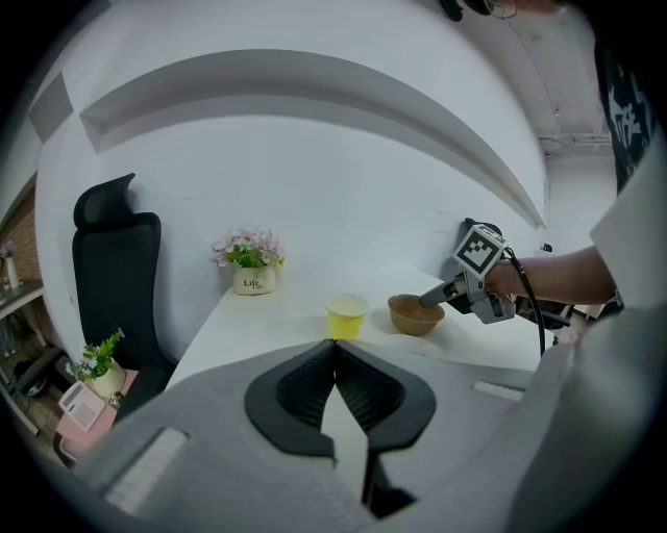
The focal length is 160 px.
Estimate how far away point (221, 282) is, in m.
0.481
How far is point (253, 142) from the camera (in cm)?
39.9
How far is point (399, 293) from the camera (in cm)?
46.6
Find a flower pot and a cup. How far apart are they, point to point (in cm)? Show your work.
Flower pot: at (251, 282), depth ≈ 40.1 cm
Cup: at (341, 315), depth ≈ 22.4 cm
Gap across the image ≈ 23.6 cm
Depth gap = 40.1 - 22.4 = 17.7 cm
Distance = sqrt(gap across the image^2 + depth gap^2) = sqrt(23.6^2 + 17.7^2) = 29.5 cm
